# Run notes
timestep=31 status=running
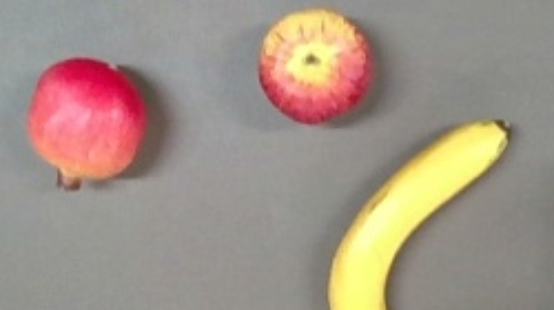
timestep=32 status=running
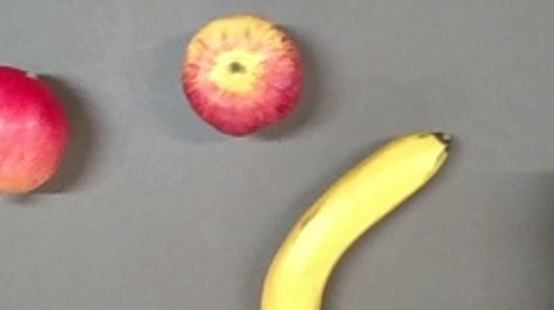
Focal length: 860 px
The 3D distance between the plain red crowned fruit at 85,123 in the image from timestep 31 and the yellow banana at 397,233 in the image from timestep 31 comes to 214 millimeters.
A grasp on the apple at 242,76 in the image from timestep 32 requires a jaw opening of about 71 millimeters.
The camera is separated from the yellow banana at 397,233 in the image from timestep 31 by 579 millimeters.
